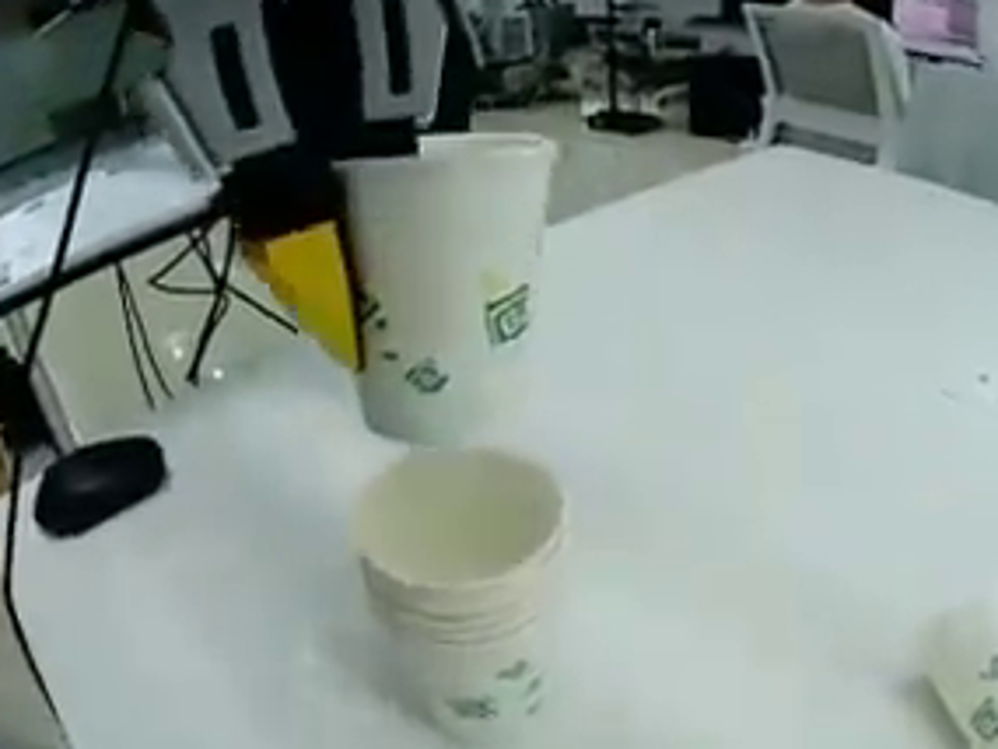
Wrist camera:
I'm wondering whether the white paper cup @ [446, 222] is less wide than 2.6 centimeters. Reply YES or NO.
NO

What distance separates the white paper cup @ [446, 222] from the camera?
18.0 centimeters

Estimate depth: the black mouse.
44.2 centimeters

